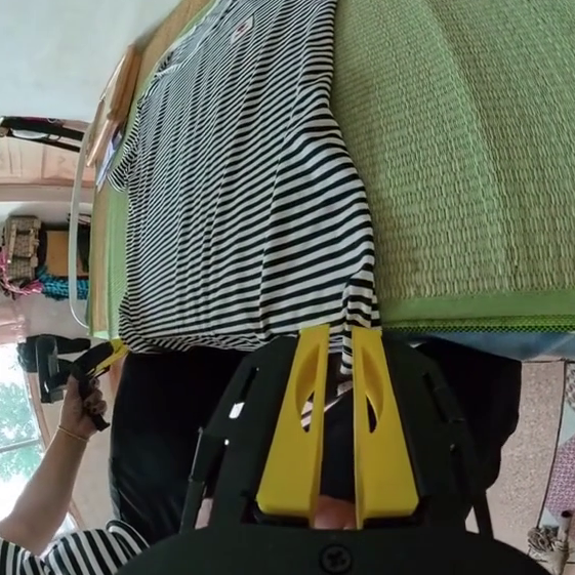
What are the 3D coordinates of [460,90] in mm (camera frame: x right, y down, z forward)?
(105, -136, 144)

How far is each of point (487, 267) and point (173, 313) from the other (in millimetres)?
386

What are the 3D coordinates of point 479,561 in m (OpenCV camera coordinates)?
(0.034, 0.050, 0.029)

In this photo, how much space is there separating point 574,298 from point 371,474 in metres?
0.140

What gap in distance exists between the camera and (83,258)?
2127 mm

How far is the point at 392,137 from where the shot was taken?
183 millimetres

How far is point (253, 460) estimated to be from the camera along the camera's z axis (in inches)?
2.50

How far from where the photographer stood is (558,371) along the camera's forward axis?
427 millimetres

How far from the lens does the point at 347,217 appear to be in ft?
0.637

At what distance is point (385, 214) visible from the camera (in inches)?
7.20

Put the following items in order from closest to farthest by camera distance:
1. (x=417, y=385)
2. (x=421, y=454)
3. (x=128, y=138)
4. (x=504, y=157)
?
(x=421, y=454)
(x=417, y=385)
(x=504, y=157)
(x=128, y=138)

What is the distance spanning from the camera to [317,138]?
21.1 centimetres

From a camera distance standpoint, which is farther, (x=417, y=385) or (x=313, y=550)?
(x=417, y=385)

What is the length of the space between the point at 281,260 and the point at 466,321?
14.8 cm

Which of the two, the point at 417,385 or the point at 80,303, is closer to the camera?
the point at 417,385

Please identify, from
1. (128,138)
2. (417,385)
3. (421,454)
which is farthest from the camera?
(128,138)

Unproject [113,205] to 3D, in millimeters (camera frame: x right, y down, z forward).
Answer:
(-523, -256, 778)

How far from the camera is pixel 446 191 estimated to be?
0.153 m

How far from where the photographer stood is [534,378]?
46.9 centimetres

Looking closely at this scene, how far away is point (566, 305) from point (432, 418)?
0.112 meters

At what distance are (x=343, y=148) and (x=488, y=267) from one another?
135mm

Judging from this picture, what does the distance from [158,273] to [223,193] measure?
20.9cm

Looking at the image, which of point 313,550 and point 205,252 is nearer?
point 313,550
